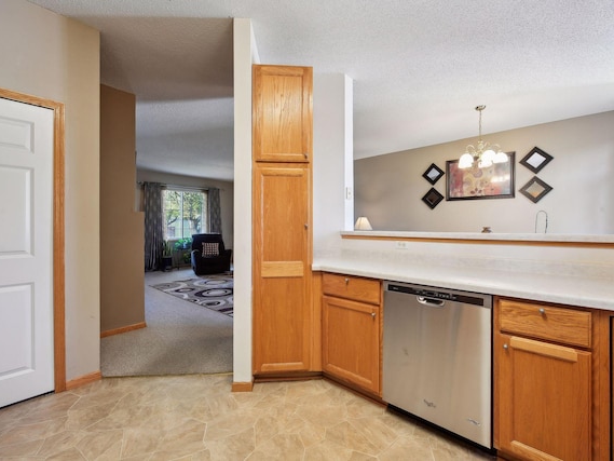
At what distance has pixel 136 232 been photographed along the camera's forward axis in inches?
133

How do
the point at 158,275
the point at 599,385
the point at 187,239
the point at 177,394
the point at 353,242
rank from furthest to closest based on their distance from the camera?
the point at 187,239, the point at 158,275, the point at 353,242, the point at 177,394, the point at 599,385

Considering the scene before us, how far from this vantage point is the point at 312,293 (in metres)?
2.11

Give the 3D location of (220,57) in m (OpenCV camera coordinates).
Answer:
(-0.76, -1.53, 2.54)

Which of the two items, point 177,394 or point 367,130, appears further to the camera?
point 367,130

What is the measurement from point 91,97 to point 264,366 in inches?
94.4

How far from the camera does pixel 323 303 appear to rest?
210 centimetres

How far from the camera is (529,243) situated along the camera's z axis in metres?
1.67

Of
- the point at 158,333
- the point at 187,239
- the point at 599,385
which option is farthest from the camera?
the point at 187,239

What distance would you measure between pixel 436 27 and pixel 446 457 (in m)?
2.76

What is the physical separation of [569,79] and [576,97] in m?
0.63

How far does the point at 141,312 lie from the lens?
11.1ft

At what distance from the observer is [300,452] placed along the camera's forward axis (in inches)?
56.4

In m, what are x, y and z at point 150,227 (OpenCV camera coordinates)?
(-4.08, -0.08, 7.63)

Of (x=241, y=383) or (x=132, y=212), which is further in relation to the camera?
(x=132, y=212)

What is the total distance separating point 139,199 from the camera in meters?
7.60

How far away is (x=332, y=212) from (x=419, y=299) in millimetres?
1324

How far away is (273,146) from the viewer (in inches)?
83.2

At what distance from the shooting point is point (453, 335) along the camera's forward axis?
56.4 inches

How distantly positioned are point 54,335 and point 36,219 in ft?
2.65

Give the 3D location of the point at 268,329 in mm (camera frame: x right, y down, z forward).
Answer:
(-281, 735, 2102)

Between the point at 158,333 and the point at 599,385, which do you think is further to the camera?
the point at 158,333

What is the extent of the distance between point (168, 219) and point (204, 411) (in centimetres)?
725
